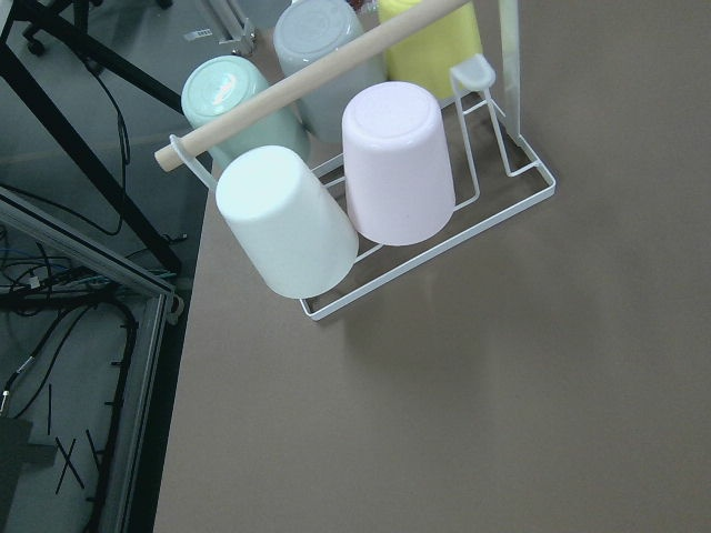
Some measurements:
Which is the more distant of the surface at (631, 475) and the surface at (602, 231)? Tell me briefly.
My answer is the surface at (602, 231).
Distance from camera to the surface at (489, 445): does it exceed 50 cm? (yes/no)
No
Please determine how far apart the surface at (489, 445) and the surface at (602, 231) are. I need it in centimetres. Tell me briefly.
Approximately 18.3 cm.
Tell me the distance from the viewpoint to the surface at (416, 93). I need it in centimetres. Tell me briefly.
The camera is 29.5 cm from the surface at (416, 93).
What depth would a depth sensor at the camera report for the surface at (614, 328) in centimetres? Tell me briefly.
Somewhere near 36.9 cm.
